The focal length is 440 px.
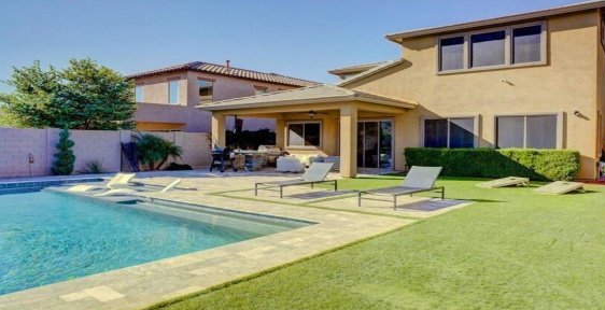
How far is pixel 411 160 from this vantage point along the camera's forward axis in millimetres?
19068

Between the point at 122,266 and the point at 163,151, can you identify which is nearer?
the point at 122,266

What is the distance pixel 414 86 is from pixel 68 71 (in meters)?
20.3

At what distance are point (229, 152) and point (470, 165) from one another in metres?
11.6

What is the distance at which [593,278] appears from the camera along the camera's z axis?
488 centimetres

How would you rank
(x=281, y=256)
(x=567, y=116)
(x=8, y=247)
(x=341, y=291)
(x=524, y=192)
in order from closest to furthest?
1. (x=341, y=291)
2. (x=281, y=256)
3. (x=8, y=247)
4. (x=524, y=192)
5. (x=567, y=116)

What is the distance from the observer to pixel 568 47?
16.3m

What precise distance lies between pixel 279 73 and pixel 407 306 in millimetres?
37506

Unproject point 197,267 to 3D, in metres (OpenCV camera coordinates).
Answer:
(-1.30, 1.39, 5.43)

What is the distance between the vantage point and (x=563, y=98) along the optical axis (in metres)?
16.4

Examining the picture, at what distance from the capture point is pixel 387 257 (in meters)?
5.81

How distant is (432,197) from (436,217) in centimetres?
333

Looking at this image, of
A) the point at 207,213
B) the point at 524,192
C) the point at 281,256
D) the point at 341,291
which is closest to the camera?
the point at 341,291

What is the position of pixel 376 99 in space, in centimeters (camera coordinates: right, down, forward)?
(296, -223, 1753)

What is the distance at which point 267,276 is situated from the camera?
4.97m

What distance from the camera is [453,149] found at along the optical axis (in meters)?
18.2

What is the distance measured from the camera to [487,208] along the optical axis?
32.4 ft

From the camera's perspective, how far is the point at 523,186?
47.8ft

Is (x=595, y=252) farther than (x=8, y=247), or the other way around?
(x=8, y=247)

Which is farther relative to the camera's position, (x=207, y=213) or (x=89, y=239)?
(x=207, y=213)

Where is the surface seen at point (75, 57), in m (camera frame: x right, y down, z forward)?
(-13.72, -5.90, 26.38)

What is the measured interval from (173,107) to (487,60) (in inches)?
821

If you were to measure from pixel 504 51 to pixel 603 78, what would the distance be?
428 cm
